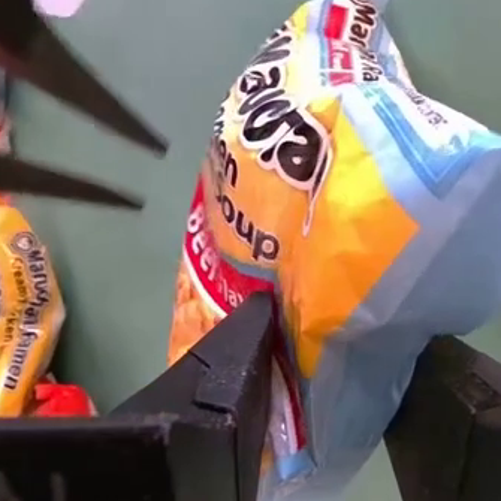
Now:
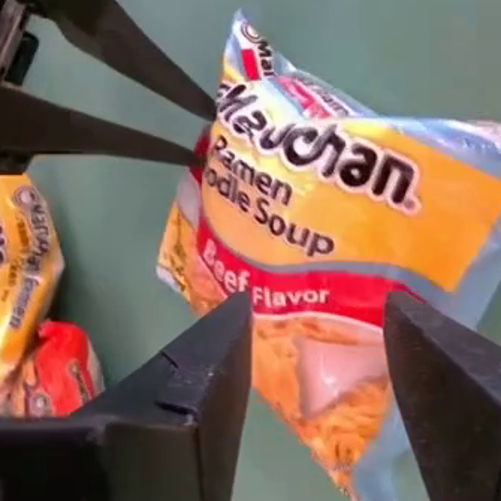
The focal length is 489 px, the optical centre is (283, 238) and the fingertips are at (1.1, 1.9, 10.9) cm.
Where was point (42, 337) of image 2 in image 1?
[40, 399]
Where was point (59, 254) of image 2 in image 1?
[59, 304]
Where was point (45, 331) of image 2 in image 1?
[43, 392]
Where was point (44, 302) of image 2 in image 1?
[43, 358]
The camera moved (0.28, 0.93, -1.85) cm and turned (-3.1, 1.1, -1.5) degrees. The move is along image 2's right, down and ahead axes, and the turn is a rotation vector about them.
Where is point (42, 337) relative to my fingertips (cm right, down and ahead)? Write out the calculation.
In image 1: (40, 399)
Lens distortion: small
With the camera's turn undone = (40, 399) rotated by (3.1, -1.1, 1.5) degrees = (28, 365)
Disparity in y = 365 - 337 = 28 px
Pixels from centre = 365 - 238 = 127 px
Depth = (focal length * move down - pixels from centre * move ahead) / disparity = (489 * 0.93 - 127 * (-1.85)) / 28 = (454.77 - (-234.95)) / 28 = 689.72 / 28 = 24.6 cm
Right of the camera = (x - centre x) * depth / focal length = (42 - 283) * 24.6 / 489 = -12.1 cm
Down from the camera = (y - centre y) * depth / focal length = (337 - 238) * 24.6 / 489 = 5.0 cm
Offset = (right, down, depth) - fingertips = (-12.1, 5.0, 24.6) - (1.1, 1.9, 10.9) = (-13.2, 3.1, 13.7) cm
Between the fingers? no
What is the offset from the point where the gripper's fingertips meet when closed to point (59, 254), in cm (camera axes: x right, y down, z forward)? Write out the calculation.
In image 1: (59, 304)
Lens distortion: small
With the camera's turn undone = (59, 304) rotated by (3.1, -1.1, 1.5) degrees = (47, 272)
Disparity in y = 272 - 254 = 18 px
Pixels from centre = 272 - 238 = 34 px
Depth = (focal length * move down - pixels from centre * move ahead) / disparity = (489 * 0.93 - 34 * (-1.85)) / 18 = (454.77 - (-62.9)) / 18 = 517.67 / 18 = 28.8 cm
Right of the camera = (x - centre x) * depth / focal length = (59 - 283) * 28.8 / 489 = -13.2 cm
Down from the camera = (y - centre y) * depth / focal length = (254 - 238) * 28.8 / 489 = 0.9 cm
Offset = (right, down, depth) - fingertips = (-13.2, 0.9, 28.8) - (1.1, 1.9, 10.9) = (-14.3, -1.0, 17.9) cm
Between the fingers? no
